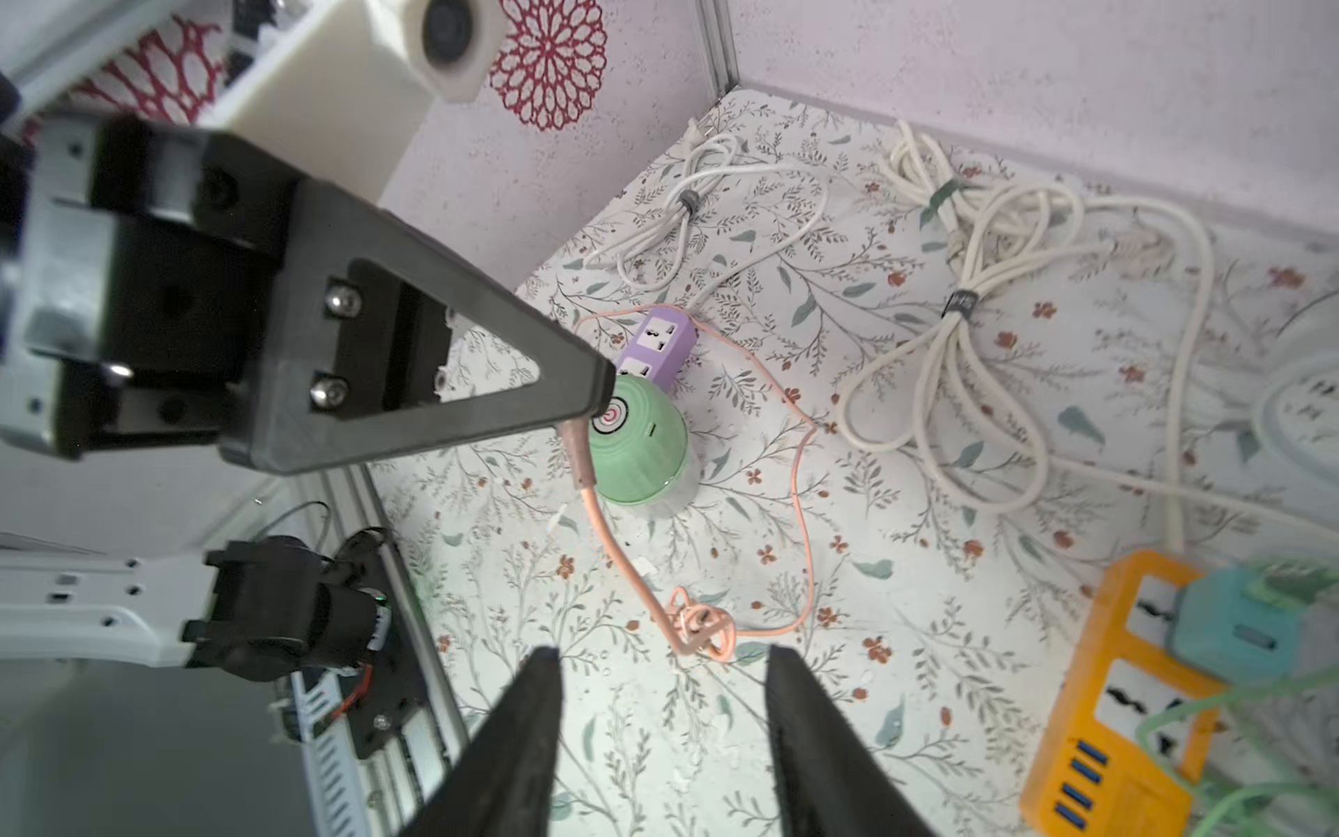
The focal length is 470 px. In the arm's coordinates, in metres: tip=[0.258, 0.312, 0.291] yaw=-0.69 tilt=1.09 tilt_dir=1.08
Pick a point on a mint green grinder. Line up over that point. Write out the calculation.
Mint green grinder: at (641, 448)
Where the gripper would land: (809, 726)
Offset right in the picture ≈ -0.079 m
Offset up in the picture ≈ 0.150 m
Picture right, in the arm's axes = (cos(yaw), sin(yaw)) = (cos(-0.69), sin(-0.69)) = (0.771, -0.637)
Picture up, in the arm's axes = (-sin(yaw), cos(yaw)) = (0.637, 0.771)
Move = offset right × picture right + offset up × picture up = -0.079 × (0.771, -0.637) + 0.150 × (0.637, 0.771) = (0.035, 0.166) m
Target = tip + move = (0.258, 0.312) + (0.035, 0.166) = (0.293, 0.478) m
Distance to move = √(0.035² + 0.166²) = 0.170 m
Lined up to begin with (within 0.02 m)? 0.170 ≥ 0.02, so no
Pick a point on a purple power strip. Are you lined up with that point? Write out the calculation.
Purple power strip: at (655, 349)
Where the gripper would land: (809, 726)
Offset right in the picture ≈ -0.099 m
Offset up in the picture ≈ 0.296 m
Picture right, in the arm's axes = (cos(yaw), sin(yaw)) = (cos(-0.69), sin(-0.69)) = (0.771, -0.637)
Picture up, in the arm's axes = (-sin(yaw), cos(yaw)) = (0.637, 0.771)
Move = offset right × picture right + offset up × picture up = -0.099 × (0.771, -0.637) + 0.296 × (0.637, 0.771) = (0.112, 0.291) m
Target = tip + move = (0.258, 0.312) + (0.112, 0.291) = (0.370, 0.603) m
Distance to move = √(0.112² + 0.291²) = 0.312 m
Lined up (within 0.02 m)? 0.312 ≥ 0.02, so no
